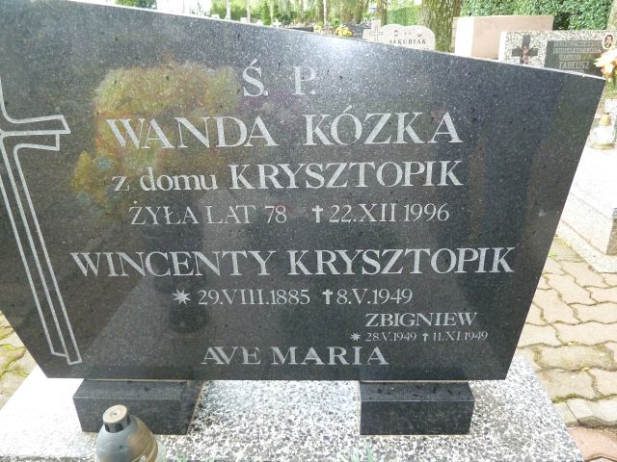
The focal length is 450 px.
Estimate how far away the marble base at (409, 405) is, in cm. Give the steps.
Edge pixels: (360, 408), (474, 408)
Actual size ≈ 23.3 cm
Size in pixels = 474 - 360 = 114 px
Depth = focal length * actual size / size in pixels = 450 * 23.3 / 114 = 92.0 cm
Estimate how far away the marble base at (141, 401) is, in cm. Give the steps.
Edge pixels: (73, 401), (197, 402)
Actual size ≈ 26.1 cm
Size in pixels = sqrt((197 - 73)^2 + (402 - 401)^2) = 124 px
Depth = focal length * actual size / size in pixels = 450 * 26.1 / 124 = 94.7 cm
